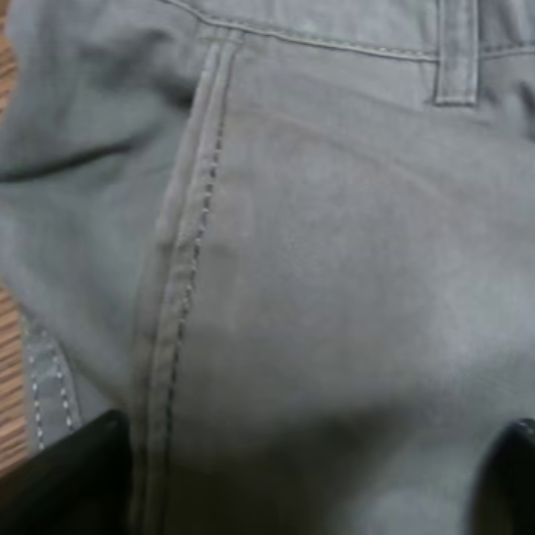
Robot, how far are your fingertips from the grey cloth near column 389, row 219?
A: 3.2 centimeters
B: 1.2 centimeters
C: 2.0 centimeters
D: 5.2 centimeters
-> D
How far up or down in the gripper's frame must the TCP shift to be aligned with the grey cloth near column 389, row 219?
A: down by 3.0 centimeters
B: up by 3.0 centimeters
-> B
